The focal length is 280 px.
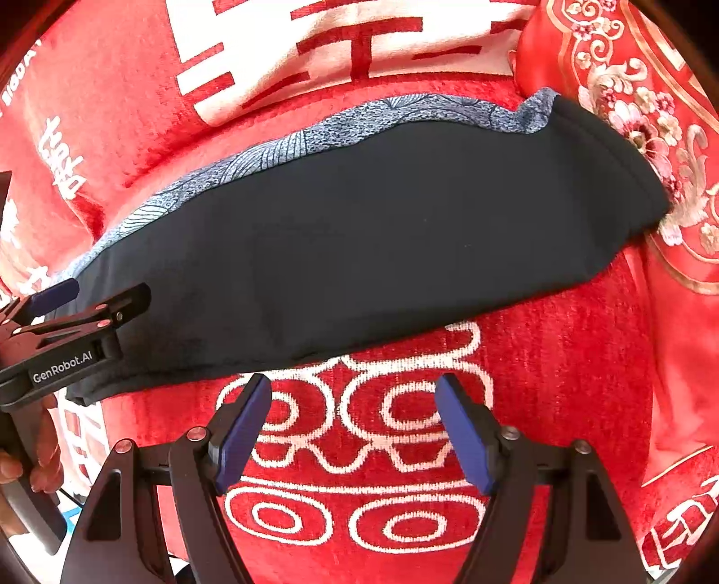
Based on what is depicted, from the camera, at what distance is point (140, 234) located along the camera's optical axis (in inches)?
7.90

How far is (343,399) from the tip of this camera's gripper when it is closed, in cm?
1.5

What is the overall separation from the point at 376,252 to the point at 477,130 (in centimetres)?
10.9

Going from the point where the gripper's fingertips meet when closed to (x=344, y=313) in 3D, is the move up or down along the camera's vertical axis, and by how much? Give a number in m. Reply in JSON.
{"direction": "up", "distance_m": 0.032}

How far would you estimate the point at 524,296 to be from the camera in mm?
124

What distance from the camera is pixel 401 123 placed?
14.5 centimetres

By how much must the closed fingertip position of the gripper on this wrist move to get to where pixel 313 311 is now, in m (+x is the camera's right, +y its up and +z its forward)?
(-0.022, 0.032, 0.015)

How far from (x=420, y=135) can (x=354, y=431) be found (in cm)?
17.3

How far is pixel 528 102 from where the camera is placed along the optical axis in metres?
0.136

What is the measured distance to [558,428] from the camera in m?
0.106

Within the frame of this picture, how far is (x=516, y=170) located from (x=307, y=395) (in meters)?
0.179

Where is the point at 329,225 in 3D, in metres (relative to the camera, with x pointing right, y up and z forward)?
(-0.013, 0.044, 0.150)

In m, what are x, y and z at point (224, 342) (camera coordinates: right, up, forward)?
(-0.079, -0.024, 0.156)

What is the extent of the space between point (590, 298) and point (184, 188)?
30.0 cm

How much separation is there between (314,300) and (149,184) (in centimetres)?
33.1

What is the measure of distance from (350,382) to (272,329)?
0.052 m

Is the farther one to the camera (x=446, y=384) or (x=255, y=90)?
(x=255, y=90)

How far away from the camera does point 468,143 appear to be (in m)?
0.138

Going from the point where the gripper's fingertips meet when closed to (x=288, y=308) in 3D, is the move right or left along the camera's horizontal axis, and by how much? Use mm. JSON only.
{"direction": "left", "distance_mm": 36}

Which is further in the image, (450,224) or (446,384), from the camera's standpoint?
(450,224)

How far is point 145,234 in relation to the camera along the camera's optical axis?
0.649 feet

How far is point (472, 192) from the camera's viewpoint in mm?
134

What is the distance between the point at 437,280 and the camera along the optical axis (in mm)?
133

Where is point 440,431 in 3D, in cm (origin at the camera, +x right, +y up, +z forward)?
(4.3, -6.2, 12.1)

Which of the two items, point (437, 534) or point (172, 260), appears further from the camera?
point (172, 260)
